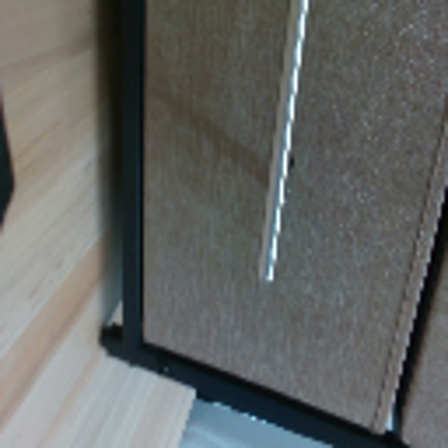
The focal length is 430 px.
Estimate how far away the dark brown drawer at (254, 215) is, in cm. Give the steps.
Physical size ≈ 18.5 cm
Edge pixels: (145, 215), (418, 215)
Apparent size = 418 - 145 = 273 px
Depth = focal length × physical size / apparent size = 430 × 18.5 / 273 = 29.1 cm
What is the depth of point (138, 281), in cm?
33.6
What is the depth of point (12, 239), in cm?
23.8
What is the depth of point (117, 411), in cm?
42.2
